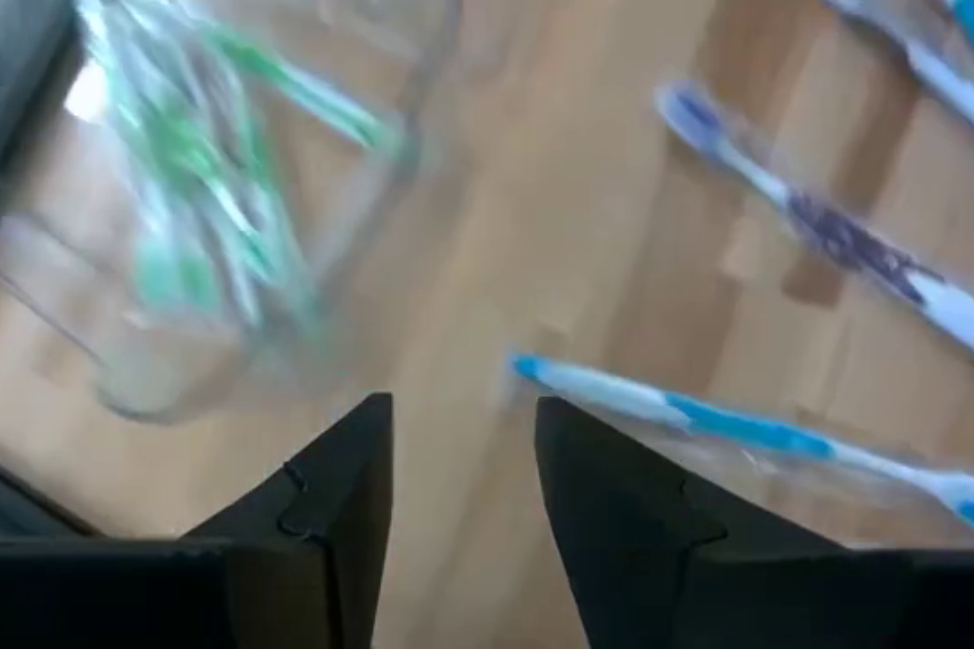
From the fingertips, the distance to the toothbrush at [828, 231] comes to 19.9 cm.
